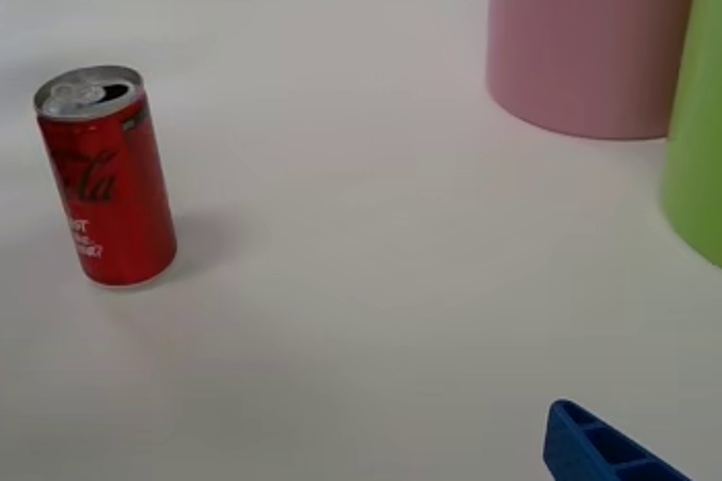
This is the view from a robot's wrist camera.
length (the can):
11.1 cm.
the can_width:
5.0 cm.
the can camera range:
37.1 cm.
